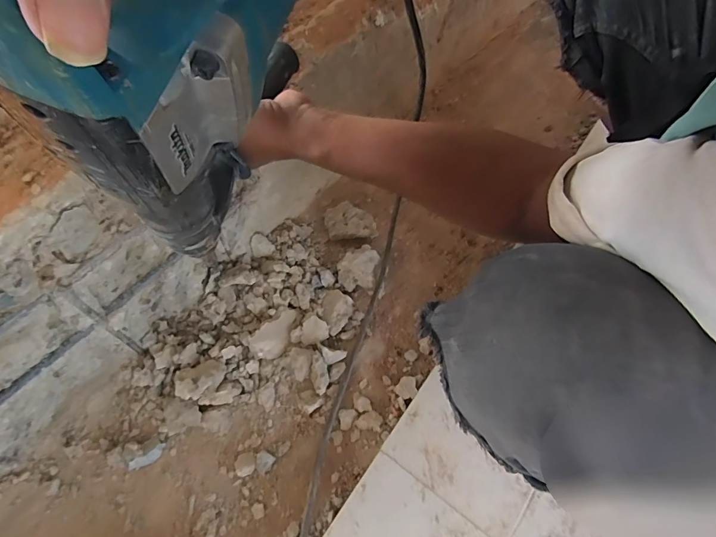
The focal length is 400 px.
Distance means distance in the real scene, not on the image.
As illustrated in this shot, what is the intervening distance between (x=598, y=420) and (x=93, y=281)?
485 mm

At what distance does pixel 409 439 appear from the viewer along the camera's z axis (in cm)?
49.6

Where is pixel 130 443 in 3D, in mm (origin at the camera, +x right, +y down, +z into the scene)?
(-278, 214, 491)

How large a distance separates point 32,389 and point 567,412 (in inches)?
21.34

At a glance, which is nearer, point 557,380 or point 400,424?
point 557,380

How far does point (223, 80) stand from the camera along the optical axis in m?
0.198

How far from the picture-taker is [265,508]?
481 mm

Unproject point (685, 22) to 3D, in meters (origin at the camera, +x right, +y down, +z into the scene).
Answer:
(0.304, -0.229, 0.374)

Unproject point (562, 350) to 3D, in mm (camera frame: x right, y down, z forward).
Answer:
(90, 36, 177)

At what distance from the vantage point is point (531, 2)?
38.97 inches

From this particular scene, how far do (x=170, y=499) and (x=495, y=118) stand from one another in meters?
0.844

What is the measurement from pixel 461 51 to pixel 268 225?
56.5 centimetres

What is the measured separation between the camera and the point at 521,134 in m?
0.802

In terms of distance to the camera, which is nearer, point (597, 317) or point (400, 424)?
point (597, 317)

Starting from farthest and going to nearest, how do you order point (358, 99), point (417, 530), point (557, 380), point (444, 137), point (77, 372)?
point (358, 99) > point (77, 372) > point (417, 530) > point (444, 137) > point (557, 380)

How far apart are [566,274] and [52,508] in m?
0.608

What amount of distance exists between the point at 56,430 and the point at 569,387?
0.597 metres

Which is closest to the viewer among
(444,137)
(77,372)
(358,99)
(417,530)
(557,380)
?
(557,380)

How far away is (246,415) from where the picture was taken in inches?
20.93

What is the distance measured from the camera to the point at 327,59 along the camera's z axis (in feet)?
1.771

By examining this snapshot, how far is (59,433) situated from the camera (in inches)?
19.98

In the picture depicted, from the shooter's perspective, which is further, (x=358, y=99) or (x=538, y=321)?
(x=358, y=99)

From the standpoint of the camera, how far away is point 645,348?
0.173m
